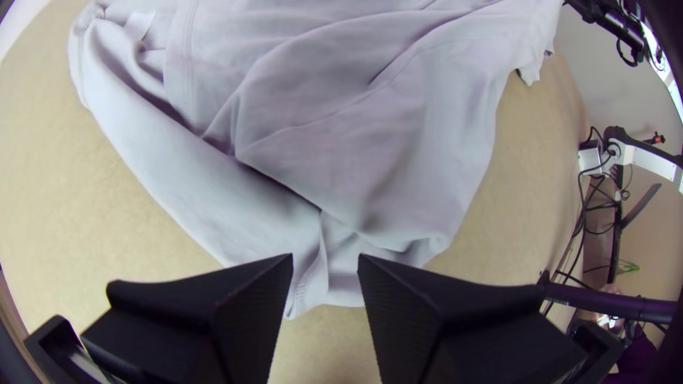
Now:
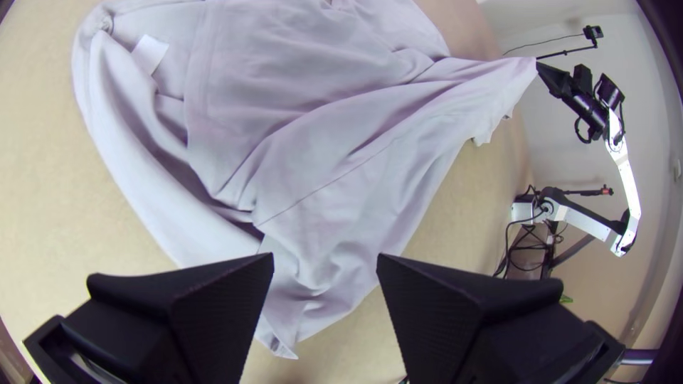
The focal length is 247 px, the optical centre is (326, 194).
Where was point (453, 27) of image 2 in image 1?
out of view
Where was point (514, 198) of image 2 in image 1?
[579, 146]
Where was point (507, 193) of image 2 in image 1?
[571, 140]
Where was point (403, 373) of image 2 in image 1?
hidden
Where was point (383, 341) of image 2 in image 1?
hidden
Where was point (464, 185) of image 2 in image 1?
[525, 123]
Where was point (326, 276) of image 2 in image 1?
[365, 235]
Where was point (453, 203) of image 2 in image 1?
[518, 143]
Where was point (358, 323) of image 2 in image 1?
hidden
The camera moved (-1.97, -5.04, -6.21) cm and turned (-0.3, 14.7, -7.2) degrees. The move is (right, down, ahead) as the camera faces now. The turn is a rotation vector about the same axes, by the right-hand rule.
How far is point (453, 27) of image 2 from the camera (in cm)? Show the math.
In image 1: out of view, so can't triangulate
Depth ~ 37.7 cm
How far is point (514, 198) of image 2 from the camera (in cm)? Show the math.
In image 1: (579, 146)
Lens distortion: too large to triangulate
Depth ~ 50.3 cm
